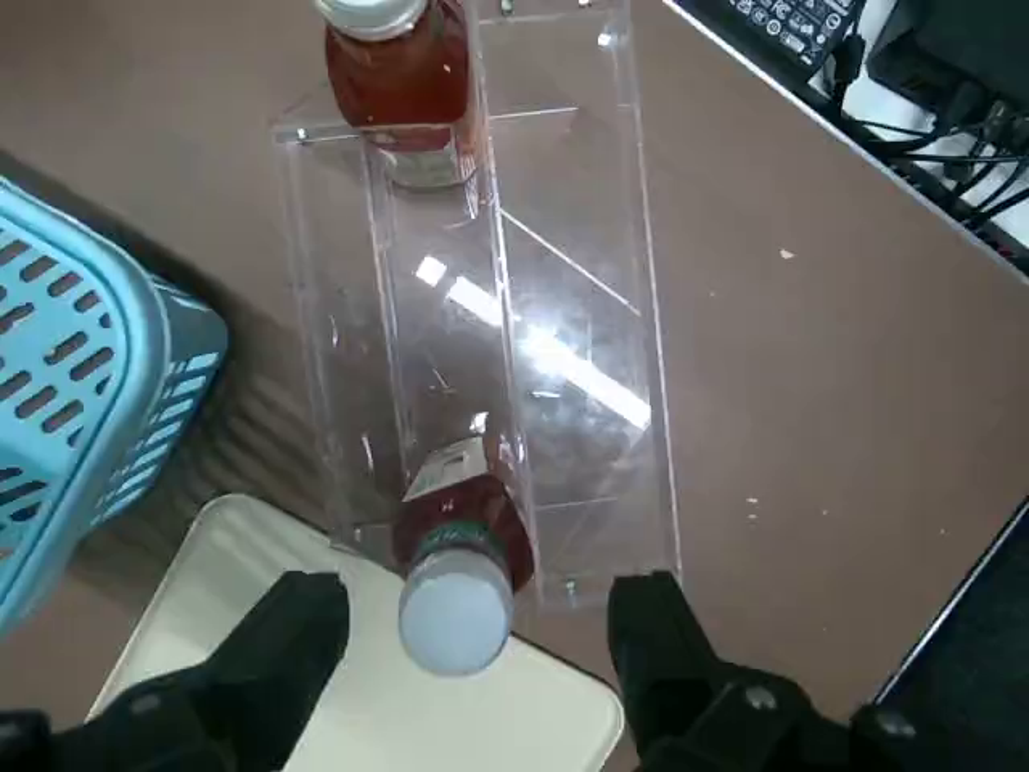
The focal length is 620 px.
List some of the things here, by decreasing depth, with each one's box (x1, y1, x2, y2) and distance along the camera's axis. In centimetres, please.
1. cream plastic tray: [93, 494, 624, 772]; 50.6 cm
2. clear acrylic rack: [275, 0, 680, 608]; 47.8 cm
3. blue plastic basket: [0, 179, 227, 632]; 46.7 cm
4. black power adapter: [867, 0, 1029, 114]; 45.3 cm
5. red bottle: [394, 428, 534, 676]; 24.4 cm
6. red bottle: [315, 0, 479, 188]; 23.8 cm

